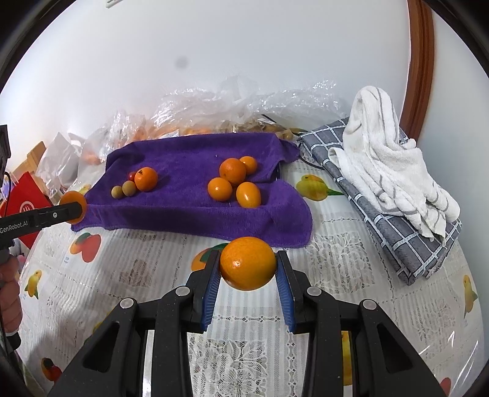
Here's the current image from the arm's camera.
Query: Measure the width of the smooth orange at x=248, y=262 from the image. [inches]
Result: 1.3
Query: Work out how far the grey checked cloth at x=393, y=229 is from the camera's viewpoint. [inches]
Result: 7.1
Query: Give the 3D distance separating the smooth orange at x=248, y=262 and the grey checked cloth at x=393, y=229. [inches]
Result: 7.7
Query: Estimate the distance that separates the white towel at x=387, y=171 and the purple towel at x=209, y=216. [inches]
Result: 9.5
